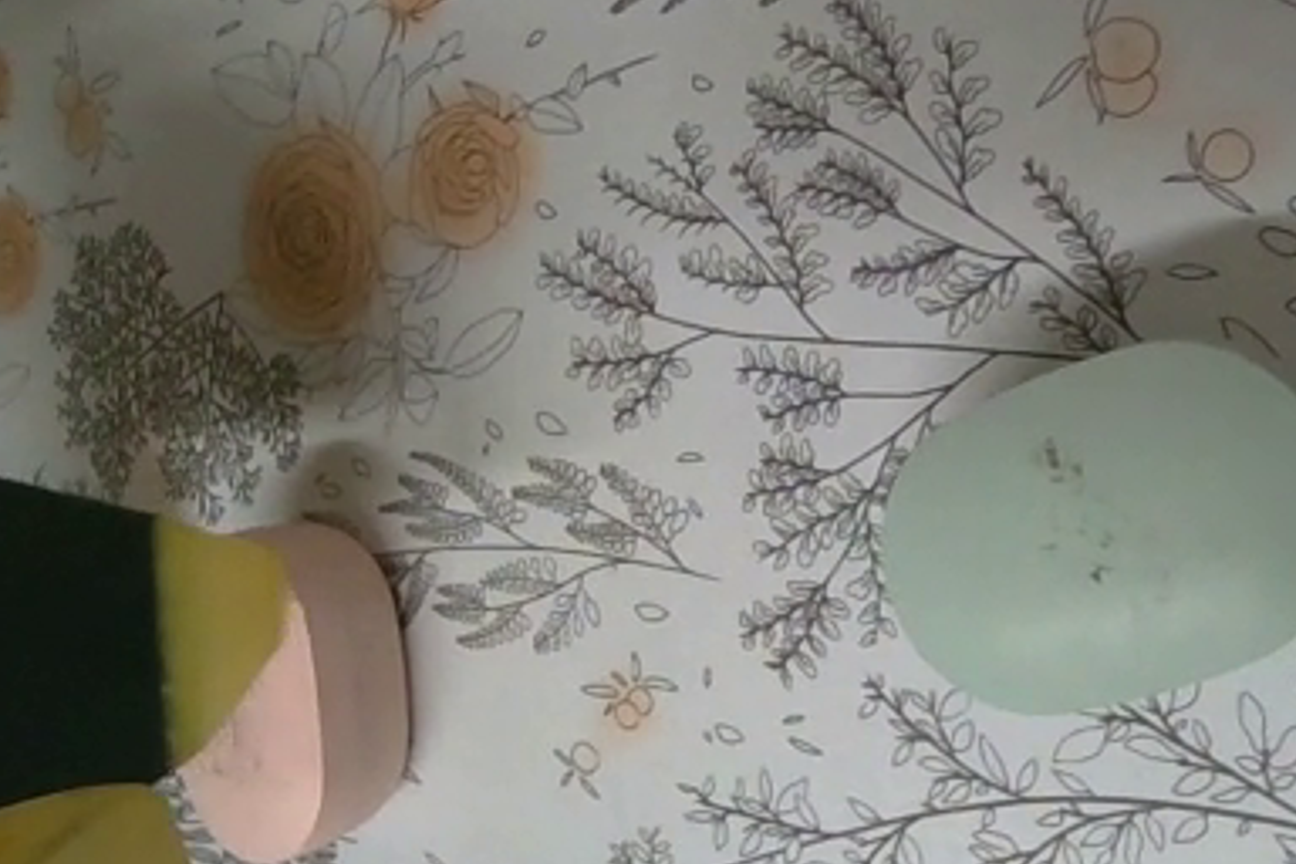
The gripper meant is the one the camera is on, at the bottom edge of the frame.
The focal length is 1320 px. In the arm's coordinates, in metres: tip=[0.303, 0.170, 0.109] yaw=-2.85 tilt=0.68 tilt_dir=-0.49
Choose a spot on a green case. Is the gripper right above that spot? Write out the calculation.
Green case: at (1122, 521)
Spot straight below the gripper: (1134, 646)
Offset right in the image ≈ -0.001 m
Offset up in the image ≈ 0.015 m
Image right, in the arm's axes = (cos(yaw), sin(yaw)) = (cos(-2.85), sin(-2.85)) = (-0.958, -0.287)
Image up, in the arm's axes = (-sin(yaw), cos(yaw)) = (0.287, -0.958)
Move = offset right × image right + offset up × image up = -0.001 × (-0.958, -0.287) + 0.015 × (0.287, -0.958) = (0.005, -0.014) m
Target = tip + move = (0.303, 0.170) + (0.005, -0.014) = (0.308, 0.156) m
Length of the move = √(0.005² + (-0.014)²) = 0.015 m
Lined up (within 0.02 m)? 0.015 < 0.02, so yes
